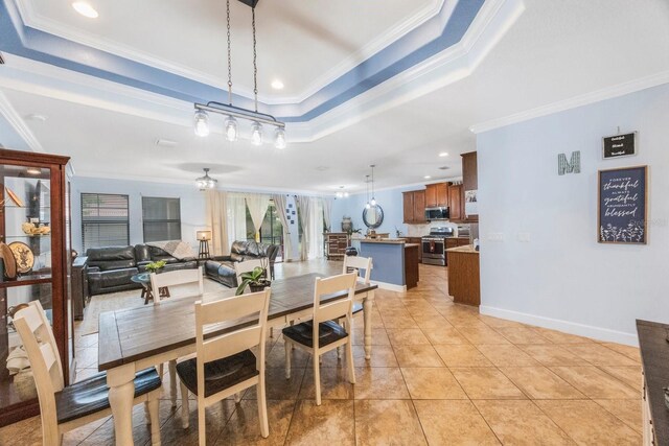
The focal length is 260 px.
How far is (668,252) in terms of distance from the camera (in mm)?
2441

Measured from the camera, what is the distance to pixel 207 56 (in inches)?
101

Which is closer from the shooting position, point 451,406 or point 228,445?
point 228,445

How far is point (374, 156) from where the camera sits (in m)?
4.90

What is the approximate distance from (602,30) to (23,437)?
15.5 feet

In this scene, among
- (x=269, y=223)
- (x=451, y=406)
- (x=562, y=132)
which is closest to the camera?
(x=451, y=406)

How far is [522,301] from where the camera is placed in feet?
10.9

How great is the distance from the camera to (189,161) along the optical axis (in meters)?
5.09

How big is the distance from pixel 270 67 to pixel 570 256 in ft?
12.8

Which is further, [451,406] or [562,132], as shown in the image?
[562,132]

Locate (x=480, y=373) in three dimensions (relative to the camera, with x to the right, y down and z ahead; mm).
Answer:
(1277, 1318, 2289)

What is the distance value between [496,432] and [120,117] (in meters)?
4.41

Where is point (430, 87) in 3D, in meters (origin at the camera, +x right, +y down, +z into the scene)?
(0.91, -1.30, 2.49)

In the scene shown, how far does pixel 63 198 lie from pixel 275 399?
231 centimetres

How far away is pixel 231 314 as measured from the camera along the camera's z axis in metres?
1.46

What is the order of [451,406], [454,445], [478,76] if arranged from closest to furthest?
[454,445]
[451,406]
[478,76]

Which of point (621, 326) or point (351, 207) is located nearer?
point (621, 326)

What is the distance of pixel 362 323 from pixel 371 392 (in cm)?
143

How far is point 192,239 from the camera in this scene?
7398mm

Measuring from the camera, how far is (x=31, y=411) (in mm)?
1880

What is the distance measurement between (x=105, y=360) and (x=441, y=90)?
10.2 ft

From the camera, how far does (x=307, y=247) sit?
32.6 ft

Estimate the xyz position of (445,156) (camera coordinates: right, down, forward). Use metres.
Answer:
(2.16, -1.30, 5.08)
